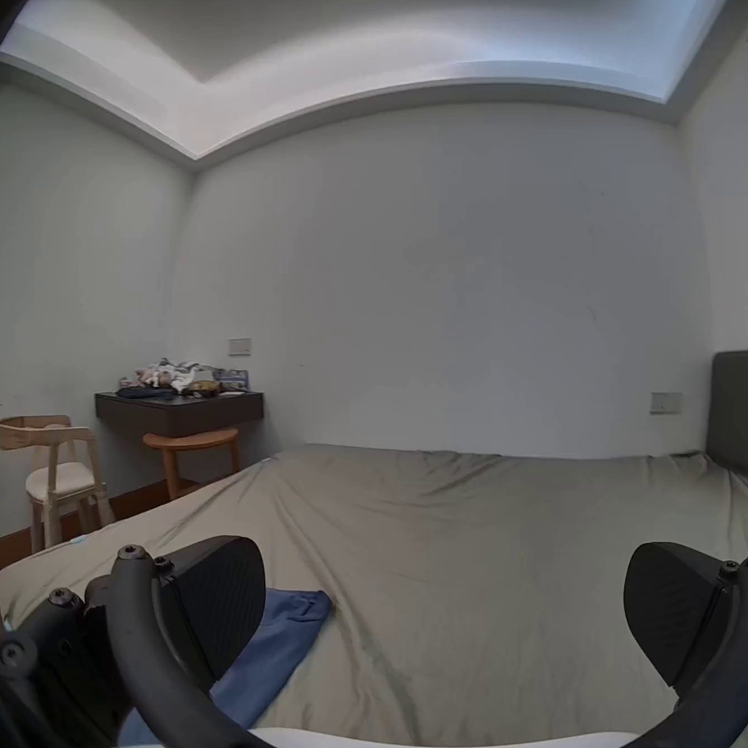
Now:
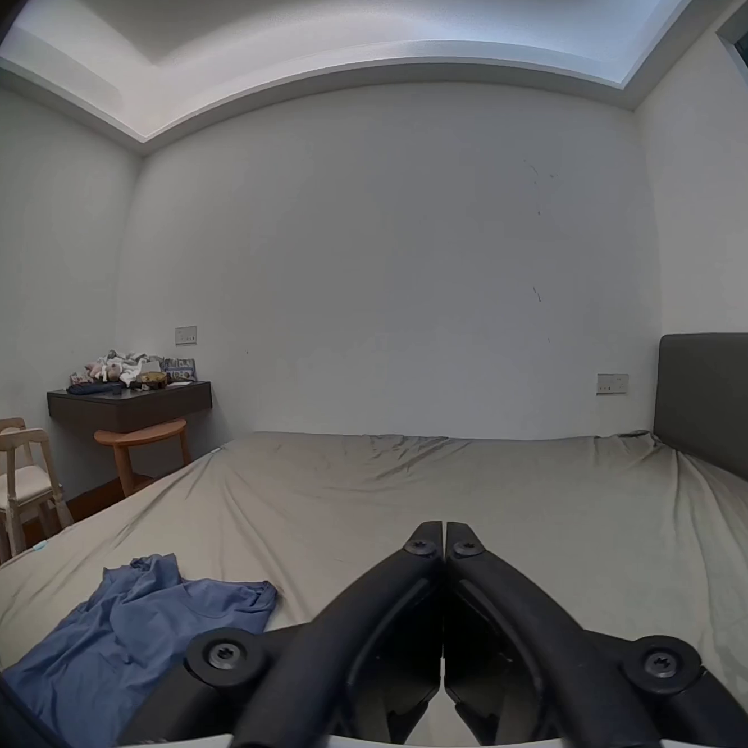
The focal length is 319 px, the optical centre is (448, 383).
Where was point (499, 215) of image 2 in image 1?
[551, 233]
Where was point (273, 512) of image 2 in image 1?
[327, 523]
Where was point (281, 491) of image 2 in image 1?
[335, 502]
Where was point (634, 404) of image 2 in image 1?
[686, 423]
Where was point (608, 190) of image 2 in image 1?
[656, 206]
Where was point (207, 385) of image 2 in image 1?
[259, 396]
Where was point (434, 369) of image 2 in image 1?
[489, 387]
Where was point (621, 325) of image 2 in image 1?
[674, 343]
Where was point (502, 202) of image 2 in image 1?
[554, 220]
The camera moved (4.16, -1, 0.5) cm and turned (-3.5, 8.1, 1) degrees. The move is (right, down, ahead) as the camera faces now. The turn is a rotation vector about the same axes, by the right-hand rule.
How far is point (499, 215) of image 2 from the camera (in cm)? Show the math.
In image 1: (551, 233)
Lens distortion: too large to triangulate
Depth ~ 130.3 cm
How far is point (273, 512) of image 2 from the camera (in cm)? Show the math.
In image 1: (327, 523)
Lens distortion: too large to triangulate
Depth ~ 69.1 cm
